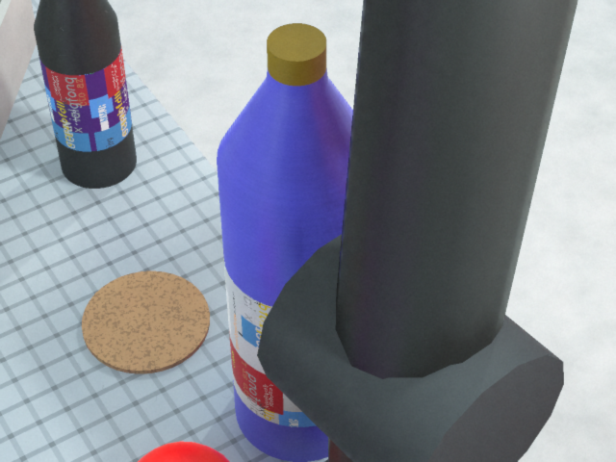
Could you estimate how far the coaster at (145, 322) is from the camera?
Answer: approximately 91.5 cm
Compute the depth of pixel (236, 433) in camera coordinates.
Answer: approximately 85.7 cm
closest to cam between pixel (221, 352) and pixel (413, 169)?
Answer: pixel (413, 169)
